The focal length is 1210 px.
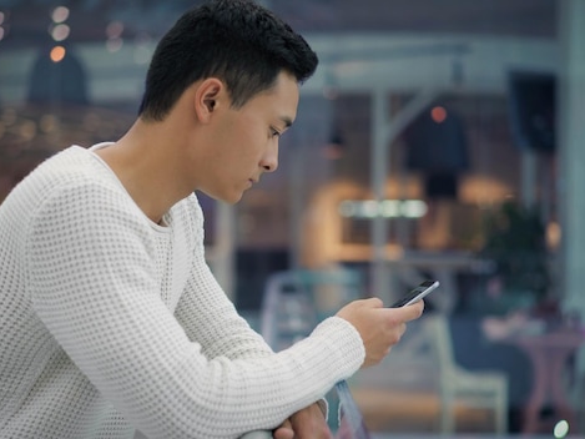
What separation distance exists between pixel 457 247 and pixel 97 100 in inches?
76.0

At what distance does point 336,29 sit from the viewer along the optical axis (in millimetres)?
6002

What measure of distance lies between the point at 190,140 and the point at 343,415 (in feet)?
1.02

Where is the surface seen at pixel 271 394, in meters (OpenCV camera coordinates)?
(-0.02, 0.15, 1.05)

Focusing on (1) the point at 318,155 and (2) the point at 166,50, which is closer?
(2) the point at 166,50

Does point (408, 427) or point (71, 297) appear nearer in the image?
point (71, 297)

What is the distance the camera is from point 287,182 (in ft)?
19.7

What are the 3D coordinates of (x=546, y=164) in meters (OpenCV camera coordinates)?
(1.26, -0.28, 6.02)

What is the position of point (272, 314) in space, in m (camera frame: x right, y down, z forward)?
(-0.10, 0.48, 6.03)

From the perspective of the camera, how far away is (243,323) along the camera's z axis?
1.29m

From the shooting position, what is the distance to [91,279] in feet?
3.39

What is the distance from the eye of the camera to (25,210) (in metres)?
1.09

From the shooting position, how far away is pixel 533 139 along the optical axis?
6.02 metres

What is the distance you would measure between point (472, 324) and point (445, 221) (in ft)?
1.79

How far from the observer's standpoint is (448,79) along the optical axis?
5.98m

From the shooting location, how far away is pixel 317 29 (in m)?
6.01

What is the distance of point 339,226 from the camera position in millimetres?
6006

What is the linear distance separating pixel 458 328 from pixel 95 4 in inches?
96.2

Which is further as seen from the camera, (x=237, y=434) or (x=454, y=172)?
(x=454, y=172)

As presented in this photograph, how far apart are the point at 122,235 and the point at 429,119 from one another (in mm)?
5003

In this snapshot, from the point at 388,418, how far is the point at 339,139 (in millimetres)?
1437
